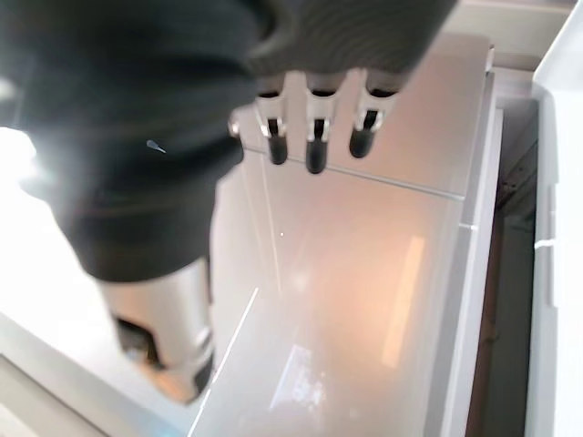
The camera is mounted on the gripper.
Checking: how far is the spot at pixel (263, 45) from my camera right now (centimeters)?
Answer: I'd estimate 6.0 centimeters.
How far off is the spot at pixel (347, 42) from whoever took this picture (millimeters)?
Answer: The depth is 69 millimeters.
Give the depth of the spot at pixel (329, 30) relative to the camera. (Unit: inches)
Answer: It's roughly 2.6 inches from the lens.
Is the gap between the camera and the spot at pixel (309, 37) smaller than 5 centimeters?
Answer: no
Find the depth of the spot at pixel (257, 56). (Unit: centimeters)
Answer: 6.4 centimeters, roughly.
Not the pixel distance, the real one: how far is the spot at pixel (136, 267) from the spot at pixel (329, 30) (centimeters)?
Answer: roughly 6.9 centimeters
